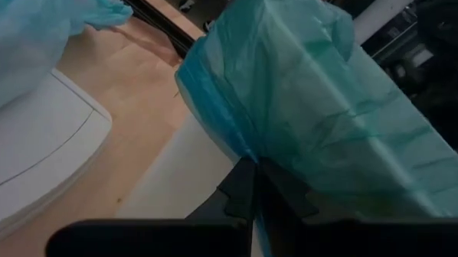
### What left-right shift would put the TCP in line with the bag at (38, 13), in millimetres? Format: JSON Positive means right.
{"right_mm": -186}

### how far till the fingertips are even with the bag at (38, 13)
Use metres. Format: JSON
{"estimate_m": 0.14}

